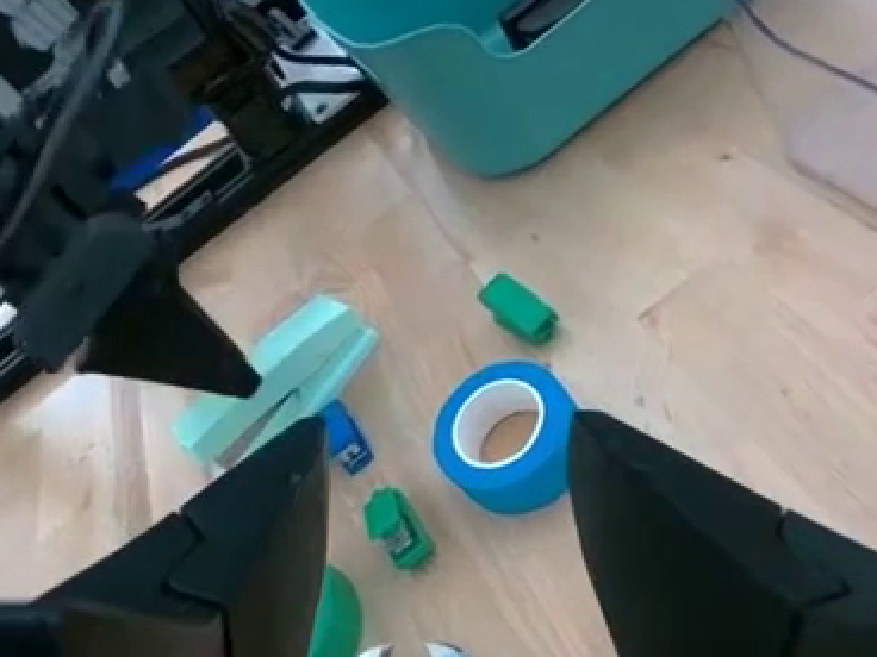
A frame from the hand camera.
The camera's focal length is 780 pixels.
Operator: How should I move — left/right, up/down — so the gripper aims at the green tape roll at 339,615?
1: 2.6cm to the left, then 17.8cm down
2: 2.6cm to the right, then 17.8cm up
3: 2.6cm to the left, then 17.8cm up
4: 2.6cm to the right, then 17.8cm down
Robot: 1
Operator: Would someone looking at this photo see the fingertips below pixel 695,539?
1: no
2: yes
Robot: 1
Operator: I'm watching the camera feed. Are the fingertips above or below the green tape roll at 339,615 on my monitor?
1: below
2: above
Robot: 2
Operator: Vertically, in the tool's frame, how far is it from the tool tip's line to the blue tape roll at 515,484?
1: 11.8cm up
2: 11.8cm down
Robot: 2
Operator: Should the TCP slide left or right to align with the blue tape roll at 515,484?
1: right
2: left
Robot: 1
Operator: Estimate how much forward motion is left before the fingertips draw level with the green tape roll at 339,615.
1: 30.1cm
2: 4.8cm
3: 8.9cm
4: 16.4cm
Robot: 4
